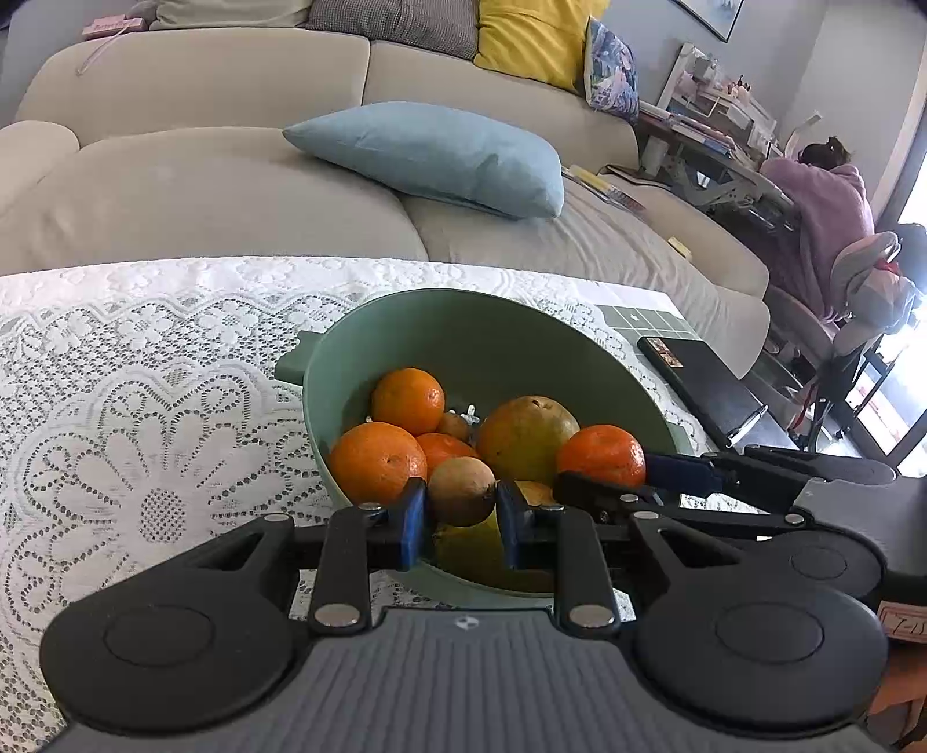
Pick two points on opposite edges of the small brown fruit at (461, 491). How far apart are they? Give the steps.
Actual span ≈ 2.5 cm
Endpoints: (461, 457), (461, 527)
Span in pixels = 527 - 457 = 70 px
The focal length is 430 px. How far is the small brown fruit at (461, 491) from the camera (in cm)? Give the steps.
Depth = focal length * actual span / span in pixels = 430 * 2.5 / 70 = 15.4 cm
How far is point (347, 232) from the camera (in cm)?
49.2
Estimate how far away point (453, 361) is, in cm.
29.2
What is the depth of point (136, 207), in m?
0.393
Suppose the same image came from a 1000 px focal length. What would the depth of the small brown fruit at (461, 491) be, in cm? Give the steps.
Depth = focal length * actual span / span in pixels = 1000 * 2.5 / 70 = 35.7 cm
